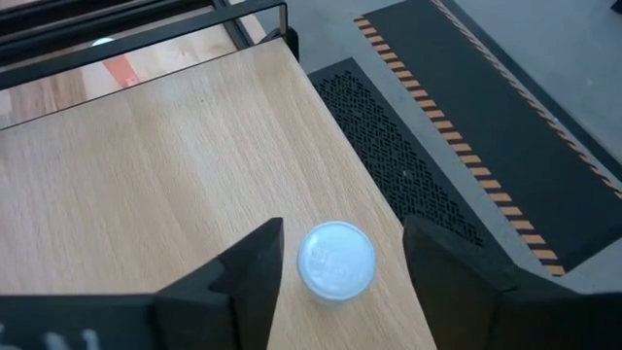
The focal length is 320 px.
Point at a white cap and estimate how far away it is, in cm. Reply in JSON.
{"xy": [336, 262], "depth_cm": 10.3}
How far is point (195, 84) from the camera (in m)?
0.207
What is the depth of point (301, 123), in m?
0.198
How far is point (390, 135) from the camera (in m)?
1.076
